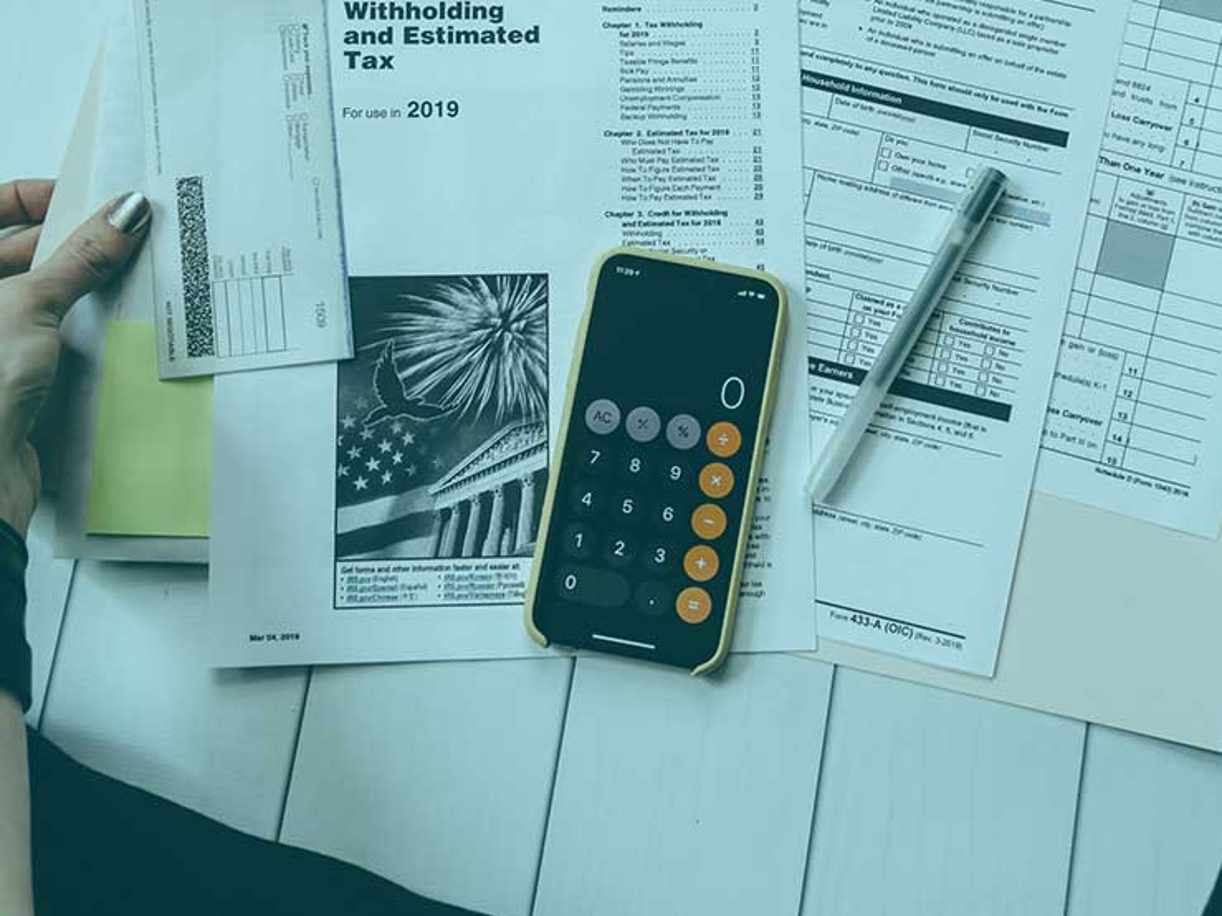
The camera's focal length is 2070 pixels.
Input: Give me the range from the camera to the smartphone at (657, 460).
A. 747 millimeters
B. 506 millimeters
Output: A
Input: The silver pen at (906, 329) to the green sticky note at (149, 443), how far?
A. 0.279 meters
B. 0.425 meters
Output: A
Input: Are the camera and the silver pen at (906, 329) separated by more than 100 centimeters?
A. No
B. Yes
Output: A
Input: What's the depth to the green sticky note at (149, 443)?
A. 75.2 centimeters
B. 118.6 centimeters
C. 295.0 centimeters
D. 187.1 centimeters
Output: A
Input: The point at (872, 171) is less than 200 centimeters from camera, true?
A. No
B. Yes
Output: B
